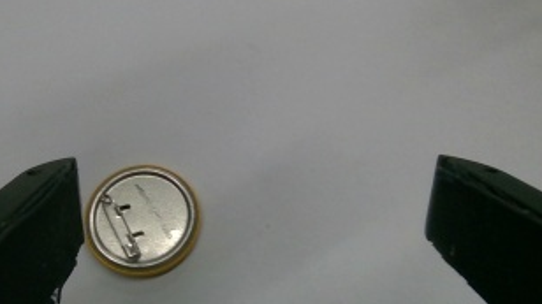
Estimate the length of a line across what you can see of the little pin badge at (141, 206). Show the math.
Real size ≈ 4.4 cm
Edge pixels: (141, 166), (141, 276)
Apparent size = 276 − 166 = 110 px
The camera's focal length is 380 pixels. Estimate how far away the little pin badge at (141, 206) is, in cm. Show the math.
Depth = focal length × real size / apparent size = 380 × 4.4 / 110 = 15.2 cm
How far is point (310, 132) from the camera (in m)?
0.177
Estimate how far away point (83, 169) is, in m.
0.159
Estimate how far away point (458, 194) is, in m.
0.079
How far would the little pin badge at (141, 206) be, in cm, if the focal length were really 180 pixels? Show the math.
Depth = focal length × real size / apparent size = 180 × 4.4 / 110 = 7.2 cm
